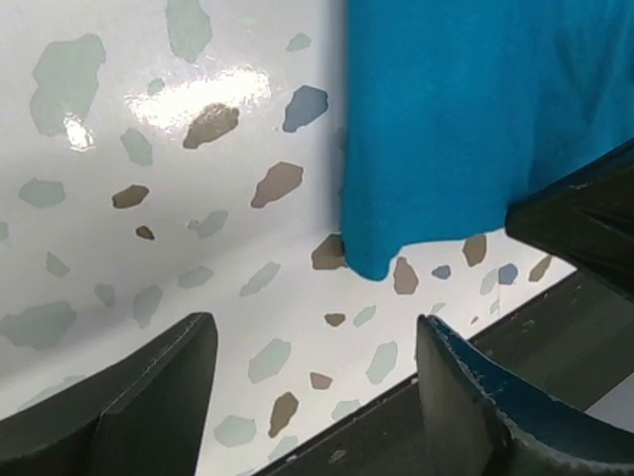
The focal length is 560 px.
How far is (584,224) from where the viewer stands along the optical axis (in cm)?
21.3

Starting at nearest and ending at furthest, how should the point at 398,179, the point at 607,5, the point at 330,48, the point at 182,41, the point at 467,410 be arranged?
the point at 467,410, the point at 182,41, the point at 330,48, the point at 398,179, the point at 607,5

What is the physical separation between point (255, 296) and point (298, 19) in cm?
9.3

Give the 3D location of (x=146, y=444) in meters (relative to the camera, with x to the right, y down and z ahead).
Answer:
(-0.029, 0.035, 0.096)

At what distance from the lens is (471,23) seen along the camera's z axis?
0.202 m

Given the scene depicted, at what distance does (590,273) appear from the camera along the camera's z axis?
217 millimetres

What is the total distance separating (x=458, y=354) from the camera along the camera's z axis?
0.359ft

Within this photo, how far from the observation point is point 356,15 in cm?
17.7

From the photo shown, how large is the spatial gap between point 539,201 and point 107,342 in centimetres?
17.0

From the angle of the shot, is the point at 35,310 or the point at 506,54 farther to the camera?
the point at 506,54

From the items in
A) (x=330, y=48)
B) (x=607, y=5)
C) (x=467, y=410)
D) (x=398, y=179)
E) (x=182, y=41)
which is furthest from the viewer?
(x=607, y=5)

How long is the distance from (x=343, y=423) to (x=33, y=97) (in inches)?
7.00

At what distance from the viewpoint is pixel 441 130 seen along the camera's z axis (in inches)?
8.33

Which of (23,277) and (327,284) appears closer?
(23,277)

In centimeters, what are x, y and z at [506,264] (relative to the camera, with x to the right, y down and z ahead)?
(9.3, 1.3, 27.0)

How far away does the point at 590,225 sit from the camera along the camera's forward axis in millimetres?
212

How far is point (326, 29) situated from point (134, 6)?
0.193ft

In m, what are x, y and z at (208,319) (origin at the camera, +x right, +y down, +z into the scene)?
(-0.027, 0.020, 0.141)

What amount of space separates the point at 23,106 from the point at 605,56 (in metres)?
0.236

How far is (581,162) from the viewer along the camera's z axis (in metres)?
0.263

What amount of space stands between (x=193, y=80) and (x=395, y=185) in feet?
0.272

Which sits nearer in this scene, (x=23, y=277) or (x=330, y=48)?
(x=23, y=277)

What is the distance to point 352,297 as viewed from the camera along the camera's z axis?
0.737 ft
